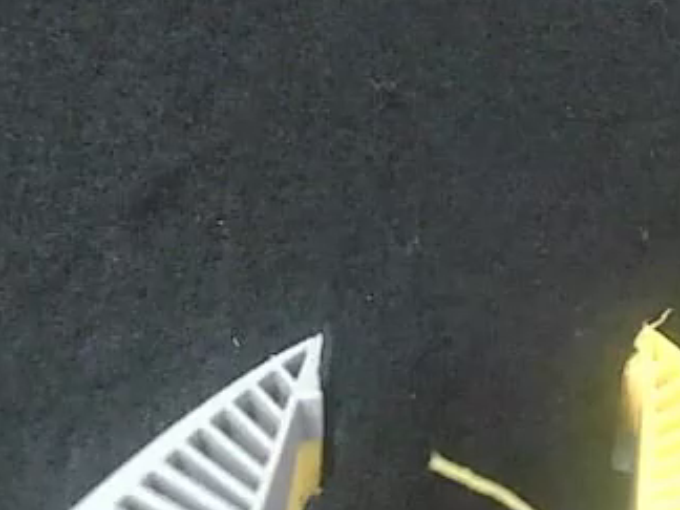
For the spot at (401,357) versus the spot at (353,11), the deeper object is the spot at (353,11).
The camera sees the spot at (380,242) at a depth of 18.9 cm.
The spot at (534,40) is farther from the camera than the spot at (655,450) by 10.0 cm.
